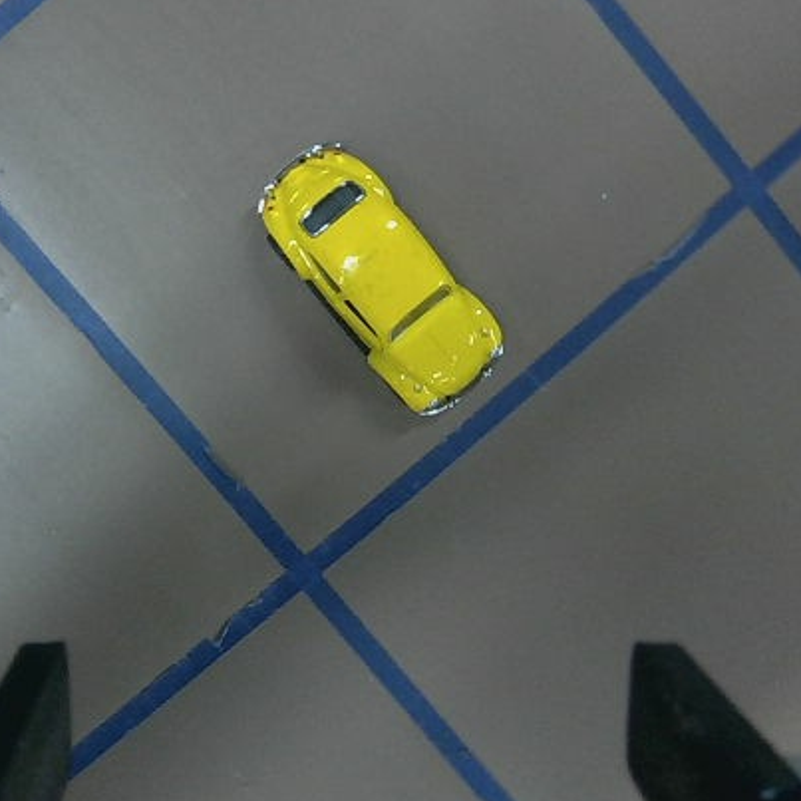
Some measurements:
Q: check: width of the yellow beetle car @ 426,332 < 4 inches?
A: yep
Q: How long is the yellow beetle car @ 426,332, as best you can tell in inches?
A: 4.3 inches
